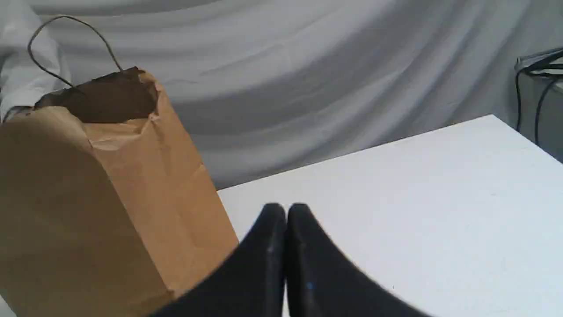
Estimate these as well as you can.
<question>Point to the bag, then give the depth in m.</question>
<answer>(109, 198), 0.3 m</answer>
<question>Farther one, pixel (484, 81) or pixel (156, 187)?</question>
<answer>pixel (484, 81)</answer>
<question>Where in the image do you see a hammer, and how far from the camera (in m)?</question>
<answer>I can't see the hammer here.</answer>
